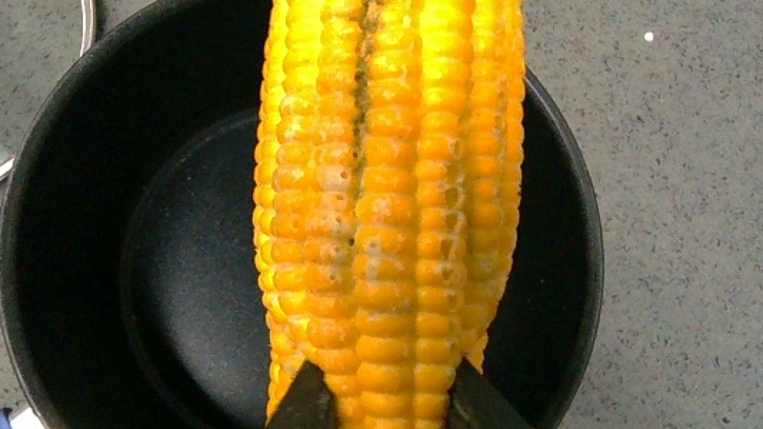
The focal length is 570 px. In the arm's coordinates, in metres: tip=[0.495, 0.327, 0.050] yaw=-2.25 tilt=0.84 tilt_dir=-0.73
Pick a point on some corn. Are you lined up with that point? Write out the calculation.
Corn: pixel (392, 133)
Spot straight below the gripper: (365, 357)
Error right in the image ≈ 0.001 m
Error up in the image ≈ 0.030 m
Image right, in the arm's axes = (cos(yaw), sin(yaw)) = (cos(-2.25), sin(-2.25)) = (-0.628, -0.778)
Image up, in the arm's axes = (-sin(yaw), cos(yaw)) = (0.778, -0.628)
Move = error right * image right + error up * image up = 0.001 * (-0.628, -0.778) + 0.030 * (0.778, -0.628) = (0.023, -0.020) m
New position = tip + move = (0.495, 0.327) + (0.023, -0.020) = (0.518, 0.307) m
Distance to move = sqrt(0.023^2 + (-0.020)^2) = 0.030 m
Lined up (within 0.02 m)? 0.030 >= 0.02, so no
